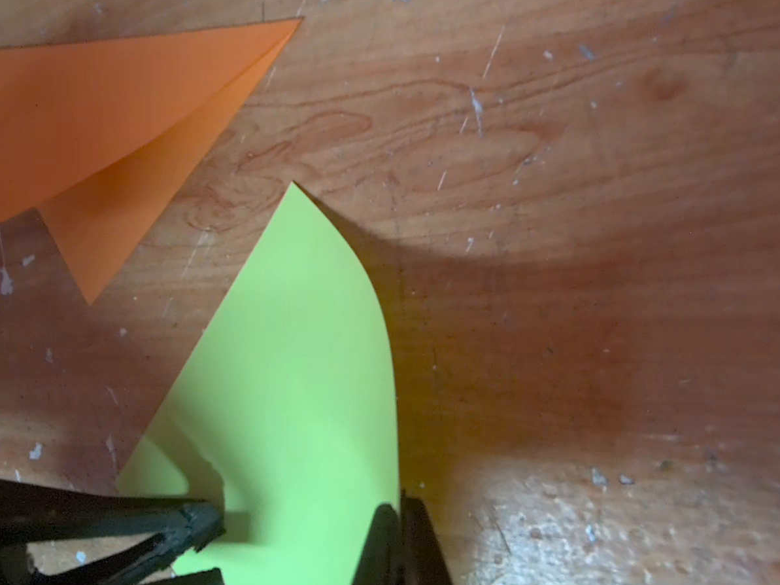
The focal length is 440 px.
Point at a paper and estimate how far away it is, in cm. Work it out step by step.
Location: (82, 130)
Edges: (99, 42), (121, 264)
Size in the image = √((121 − 99)² + (264 − 42)²) = 223 px
Actual size ≈ 8.9 cm
Distance = focal length × actual size / size in the image = 440 × 8.9 / 223 = 17.6 cm
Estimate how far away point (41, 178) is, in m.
0.202
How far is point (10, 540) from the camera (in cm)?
13.0
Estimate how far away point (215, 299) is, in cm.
16.6
